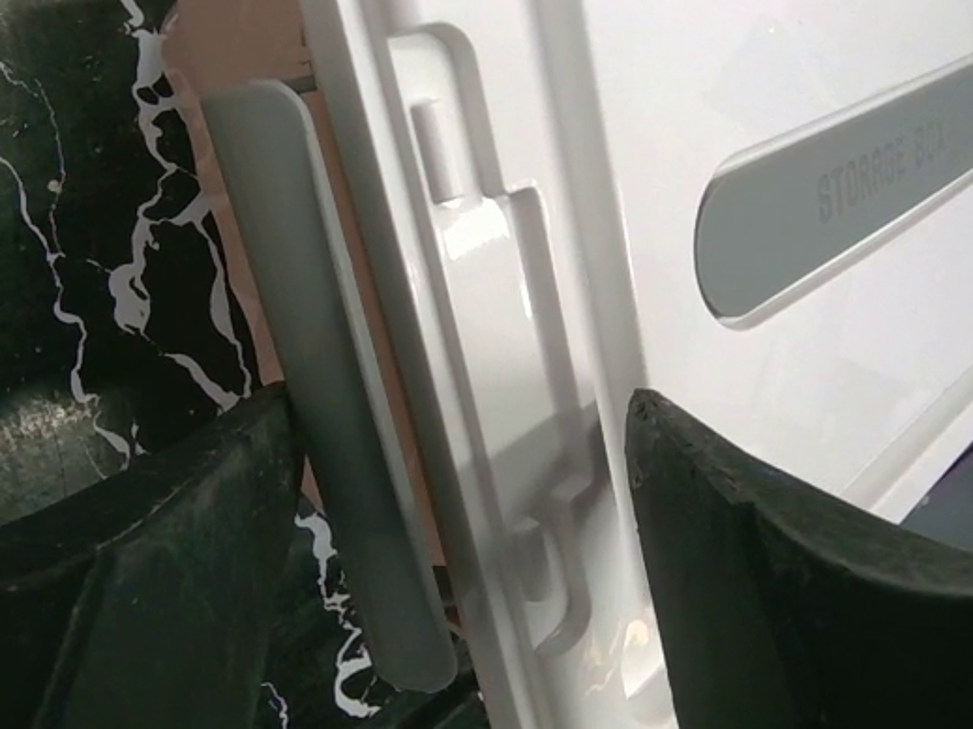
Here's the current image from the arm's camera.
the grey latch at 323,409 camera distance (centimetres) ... 12.8
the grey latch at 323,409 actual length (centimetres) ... 10.4
